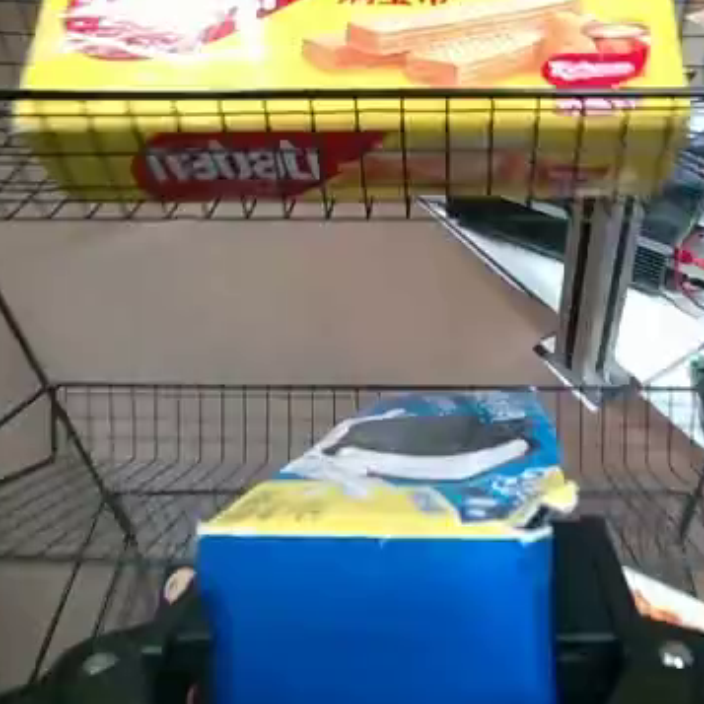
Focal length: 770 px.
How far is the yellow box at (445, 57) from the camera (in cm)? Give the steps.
Physical size ≈ 19.7 cm
Opposite edges: (28, 57), (681, 57)
Apparent size = 681 - 28 = 653 px
Distance = focal length * physical size / apparent size = 770 * 19.7 / 653 = 23.2 cm
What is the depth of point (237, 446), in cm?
60.5
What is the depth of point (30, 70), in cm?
22.7
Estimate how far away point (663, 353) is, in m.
0.689
